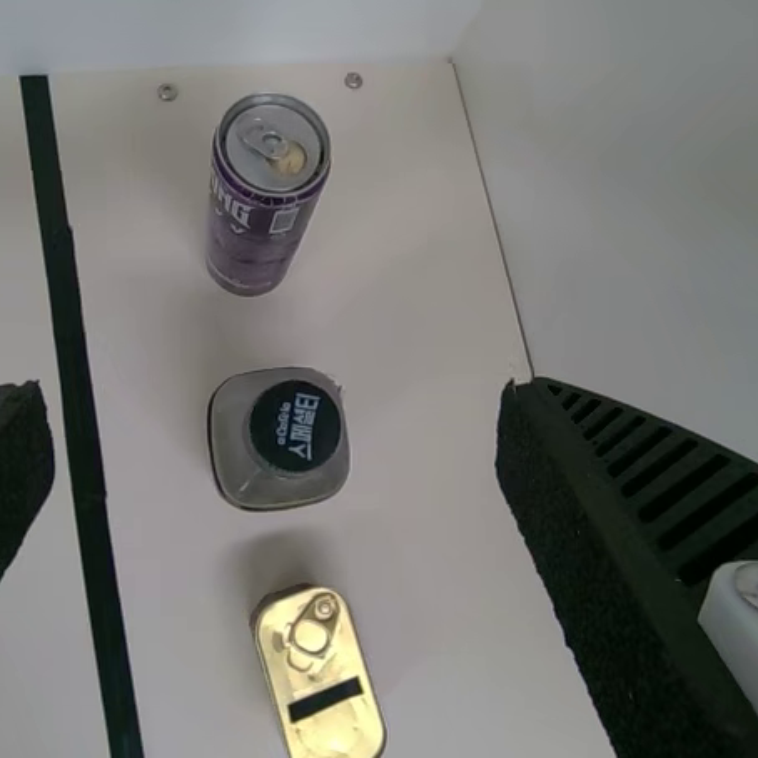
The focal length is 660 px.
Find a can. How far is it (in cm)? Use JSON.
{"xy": [271, 141], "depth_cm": 31.0}
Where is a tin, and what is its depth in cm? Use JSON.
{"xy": [308, 645], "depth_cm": 36.2}
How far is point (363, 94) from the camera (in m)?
0.499
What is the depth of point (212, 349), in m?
0.434
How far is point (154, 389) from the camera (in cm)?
42.2
